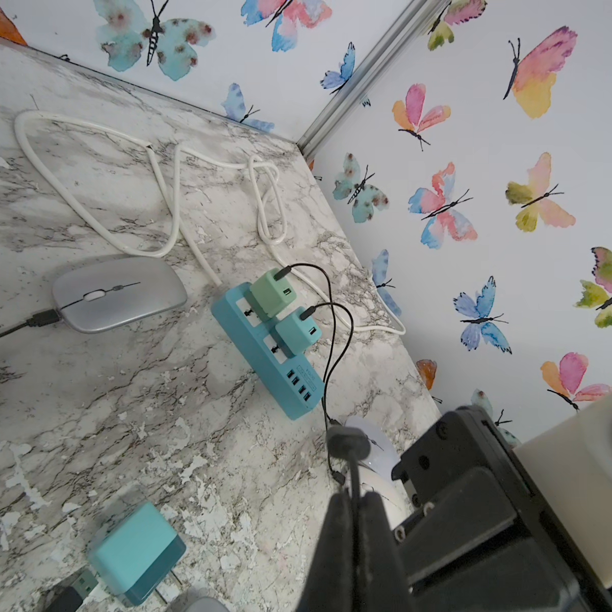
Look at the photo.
Depth-wise, along the approach, the silver wireless mouse lies in front of the fingers by 21.6 cm.
The silver wireless mouse is positioned to the gripper's left.
Taken left-right from the claw, the teal power strip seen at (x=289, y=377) is located 6.6 cm to the left.
